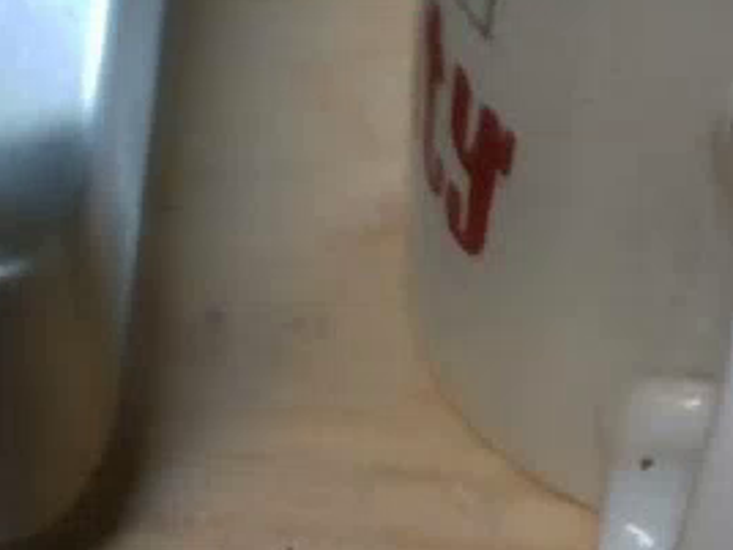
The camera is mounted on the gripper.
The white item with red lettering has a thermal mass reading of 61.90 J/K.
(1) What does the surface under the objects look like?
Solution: Pale, like wood grain.
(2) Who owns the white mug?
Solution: Can't tell from the photo.
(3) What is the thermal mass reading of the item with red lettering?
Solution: 61.90 J/K
(4) For this image, determine the depth of the mug at pixel <638, 116>.
Solution: It's roughly 6.2 inches from the lens.
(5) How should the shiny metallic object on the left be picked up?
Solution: Grip it gently but firmly, since its smooth surface could be slippery.
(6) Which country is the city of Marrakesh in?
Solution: Morocco
